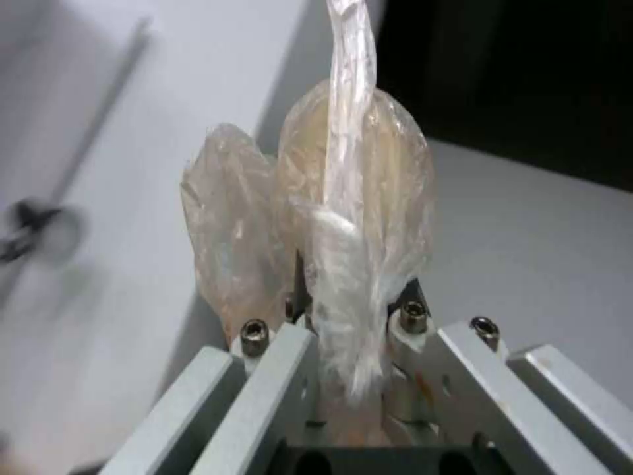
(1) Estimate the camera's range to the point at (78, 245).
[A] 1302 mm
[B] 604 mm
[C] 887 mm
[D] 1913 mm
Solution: C
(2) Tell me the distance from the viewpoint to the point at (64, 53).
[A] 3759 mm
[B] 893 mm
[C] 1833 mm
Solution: B
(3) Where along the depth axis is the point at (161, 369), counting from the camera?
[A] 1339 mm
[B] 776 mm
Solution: B
